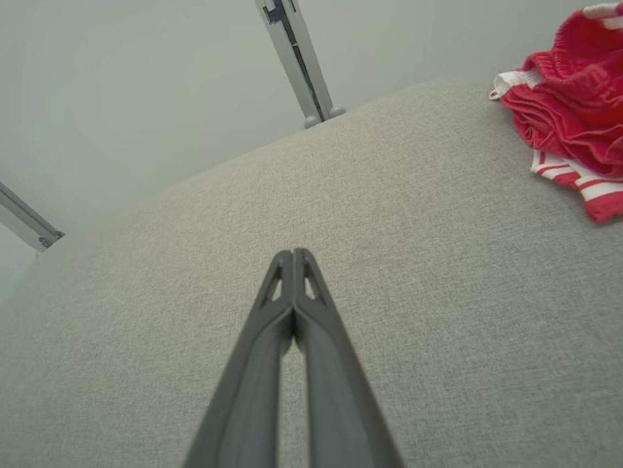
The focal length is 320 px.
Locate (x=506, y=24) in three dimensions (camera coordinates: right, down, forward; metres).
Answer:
(0.421, -0.453, 0.710)

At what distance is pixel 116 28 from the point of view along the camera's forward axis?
26.62 inches

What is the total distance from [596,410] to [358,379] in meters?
0.173

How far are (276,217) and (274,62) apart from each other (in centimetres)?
57.0

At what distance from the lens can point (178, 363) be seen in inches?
10.20

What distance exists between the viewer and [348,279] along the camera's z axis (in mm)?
252

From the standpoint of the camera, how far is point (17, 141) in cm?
83.4

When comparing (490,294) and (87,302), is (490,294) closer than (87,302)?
Yes

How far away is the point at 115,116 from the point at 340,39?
0.611 meters

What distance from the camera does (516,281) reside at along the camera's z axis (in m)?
0.210

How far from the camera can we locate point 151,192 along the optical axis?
976mm

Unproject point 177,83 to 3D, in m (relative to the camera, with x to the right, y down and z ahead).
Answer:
(-0.335, -0.377, 0.765)

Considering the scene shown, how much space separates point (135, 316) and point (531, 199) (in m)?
0.367

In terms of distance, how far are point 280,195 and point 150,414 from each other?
24.2 centimetres

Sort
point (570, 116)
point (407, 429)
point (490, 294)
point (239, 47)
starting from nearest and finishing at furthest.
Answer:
1. point (407, 429)
2. point (490, 294)
3. point (570, 116)
4. point (239, 47)

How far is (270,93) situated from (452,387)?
77.3 cm

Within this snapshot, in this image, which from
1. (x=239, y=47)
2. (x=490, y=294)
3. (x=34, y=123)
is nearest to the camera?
(x=490, y=294)

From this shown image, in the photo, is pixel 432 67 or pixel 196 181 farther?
pixel 432 67

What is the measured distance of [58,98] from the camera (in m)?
0.766

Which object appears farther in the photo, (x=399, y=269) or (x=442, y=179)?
(x=442, y=179)

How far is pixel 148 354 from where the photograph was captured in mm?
277

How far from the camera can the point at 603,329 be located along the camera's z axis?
180mm

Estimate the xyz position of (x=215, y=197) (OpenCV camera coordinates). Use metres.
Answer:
(-0.131, -0.049, 0.424)
